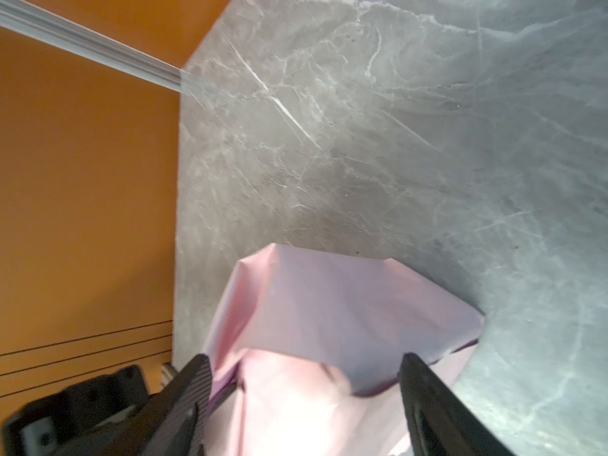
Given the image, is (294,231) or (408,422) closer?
(408,422)

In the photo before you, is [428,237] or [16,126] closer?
[428,237]

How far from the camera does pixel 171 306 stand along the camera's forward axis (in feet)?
2.262

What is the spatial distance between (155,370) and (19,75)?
0.677 meters

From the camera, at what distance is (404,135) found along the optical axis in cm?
21.7

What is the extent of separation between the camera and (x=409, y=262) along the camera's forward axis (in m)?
0.211

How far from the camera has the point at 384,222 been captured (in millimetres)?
229

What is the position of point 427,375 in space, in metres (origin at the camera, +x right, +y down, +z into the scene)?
(0.038, 0.043, 0.080)

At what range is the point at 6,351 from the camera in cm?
49.6

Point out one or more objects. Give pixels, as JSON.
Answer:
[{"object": "lilac-tinted paper", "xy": [342, 300]}]

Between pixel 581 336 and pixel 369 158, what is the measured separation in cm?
17.9

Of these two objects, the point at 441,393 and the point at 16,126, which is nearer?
the point at 441,393

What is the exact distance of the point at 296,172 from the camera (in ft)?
1.041

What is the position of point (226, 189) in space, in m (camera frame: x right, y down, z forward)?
(-0.138, -0.064, 0.452)

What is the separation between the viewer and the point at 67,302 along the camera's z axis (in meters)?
0.553

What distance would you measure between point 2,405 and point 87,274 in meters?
0.248

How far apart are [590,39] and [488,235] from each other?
11.4cm

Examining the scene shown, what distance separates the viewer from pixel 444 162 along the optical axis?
19.3cm
